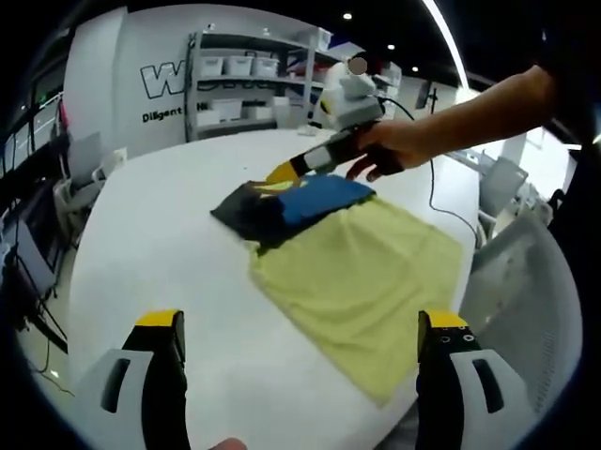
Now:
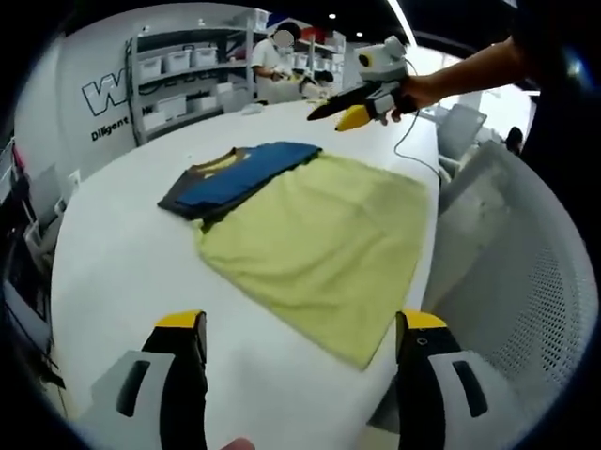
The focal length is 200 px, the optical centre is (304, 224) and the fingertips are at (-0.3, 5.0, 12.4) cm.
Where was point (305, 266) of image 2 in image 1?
[351, 309]
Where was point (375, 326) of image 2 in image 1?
[398, 372]
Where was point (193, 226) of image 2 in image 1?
[249, 247]
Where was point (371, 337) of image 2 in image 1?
[393, 381]
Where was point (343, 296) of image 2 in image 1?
[378, 342]
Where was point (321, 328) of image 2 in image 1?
[356, 367]
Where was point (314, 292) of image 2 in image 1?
[355, 335]
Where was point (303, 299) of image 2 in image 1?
[345, 339]
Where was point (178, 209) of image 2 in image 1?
[234, 224]
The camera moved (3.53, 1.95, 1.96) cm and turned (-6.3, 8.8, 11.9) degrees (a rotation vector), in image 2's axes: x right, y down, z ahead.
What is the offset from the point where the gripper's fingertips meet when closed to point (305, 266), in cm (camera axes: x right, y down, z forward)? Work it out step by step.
Match in image 1: (351, 309)
Lens distortion: too large to triangulate
Depth by eye ≈ 20.2 cm
Right of the camera ≈ 0.1 cm
Down from the camera ≈ 4.4 cm
From the fingertips = (right, down, depth) − fingertips = (0.1, 4.4, 20.2) − (-0.3, 5.0, 12.4) = (0.4, -0.6, 7.8) cm
If I closed now, would that point be between the fingertips? no
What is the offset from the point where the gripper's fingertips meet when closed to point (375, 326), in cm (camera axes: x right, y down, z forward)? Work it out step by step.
Match in image 1: (398, 372)
Lens distortion: too large to triangulate
Depth by eye ≈ 15.2 cm
Right of the camera ≈ 6.2 cm
Down from the camera ≈ 9.1 cm
From the fingertips = (right, down, depth) − fingertips = (6.2, 9.1, 15.2) − (-0.3, 5.0, 12.4) = (6.5, 4.1, 2.8) cm
If I closed now, would that point be between the fingertips? no
